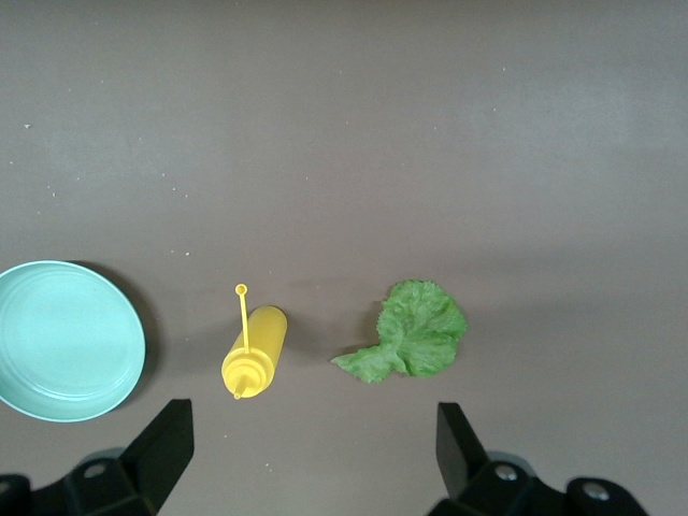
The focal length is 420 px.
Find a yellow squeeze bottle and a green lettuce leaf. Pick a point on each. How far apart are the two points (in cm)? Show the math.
Yellow squeeze bottle: pixel (255, 350), depth ≈ 38.0 cm
Green lettuce leaf: pixel (414, 337), depth ≈ 51.4 cm
Gap in the image plane ≈ 16.7 cm
Depth gap = 51.4 − 38.0 = 13.4 cm
Distance = √(gap in the image plane² + depth gap²) = √(16.7² + 13.4²) = 21.4 cm
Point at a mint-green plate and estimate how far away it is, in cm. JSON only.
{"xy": [65, 339], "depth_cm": 50.3}
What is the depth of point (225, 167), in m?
0.482
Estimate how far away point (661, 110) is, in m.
0.493
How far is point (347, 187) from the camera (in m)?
0.492
